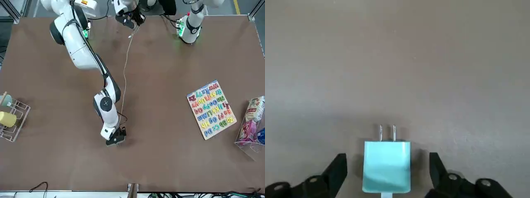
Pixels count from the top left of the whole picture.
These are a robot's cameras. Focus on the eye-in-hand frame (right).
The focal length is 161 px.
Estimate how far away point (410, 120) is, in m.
0.17
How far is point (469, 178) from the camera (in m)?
0.16
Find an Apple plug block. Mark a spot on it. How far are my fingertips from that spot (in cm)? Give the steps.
Where the fingertips would meet: at (389, 155), depth ≈ 15.6 cm
Apple plug block: at (387, 168), depth ≈ 14.0 cm
Forward = object depth − fingertip depth = 14.0 − 15.6 = -1.6 cm
Right of the fingertips ≈ -0.1 cm
Down from the fingertips ≈ 0.6 cm
Distance = √(forward² + right² + down²) = √((-1.6)² + (-0.1)² + 0.6²) = 1.7 cm
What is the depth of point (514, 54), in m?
0.18
